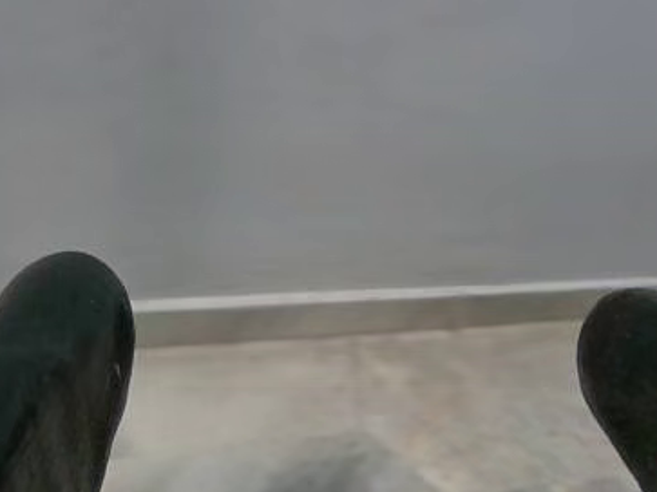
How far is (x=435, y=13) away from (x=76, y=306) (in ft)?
2.612

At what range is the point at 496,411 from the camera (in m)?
1.097

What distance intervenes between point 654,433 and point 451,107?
84.4cm

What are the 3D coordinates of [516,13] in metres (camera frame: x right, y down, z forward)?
(0.212, -0.262, 0.841)

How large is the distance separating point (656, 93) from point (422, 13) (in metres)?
0.352

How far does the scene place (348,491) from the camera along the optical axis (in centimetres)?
96.1

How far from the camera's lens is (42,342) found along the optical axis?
7.4 cm

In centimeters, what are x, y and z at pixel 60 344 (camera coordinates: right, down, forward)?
(-2.8, 1.0, 7.5)

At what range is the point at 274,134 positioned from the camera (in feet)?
2.840

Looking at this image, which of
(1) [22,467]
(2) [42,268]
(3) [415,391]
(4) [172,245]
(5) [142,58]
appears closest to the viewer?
(1) [22,467]

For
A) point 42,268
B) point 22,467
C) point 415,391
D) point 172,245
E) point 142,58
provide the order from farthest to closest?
point 415,391 → point 172,245 → point 142,58 → point 42,268 → point 22,467

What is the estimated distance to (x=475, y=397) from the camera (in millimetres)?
1107

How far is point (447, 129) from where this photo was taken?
3.012 ft

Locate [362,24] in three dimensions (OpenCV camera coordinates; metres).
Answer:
(0.037, -0.242, 0.813)

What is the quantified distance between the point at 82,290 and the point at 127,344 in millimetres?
13

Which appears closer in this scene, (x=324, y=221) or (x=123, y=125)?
(x=123, y=125)

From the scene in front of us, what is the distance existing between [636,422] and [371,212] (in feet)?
2.952

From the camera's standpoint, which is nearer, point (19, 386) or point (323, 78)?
point (19, 386)

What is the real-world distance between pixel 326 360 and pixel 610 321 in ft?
3.330

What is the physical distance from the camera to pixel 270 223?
3.126ft

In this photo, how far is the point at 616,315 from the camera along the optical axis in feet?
0.324

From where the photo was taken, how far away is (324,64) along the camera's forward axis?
828mm

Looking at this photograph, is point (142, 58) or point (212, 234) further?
point (212, 234)
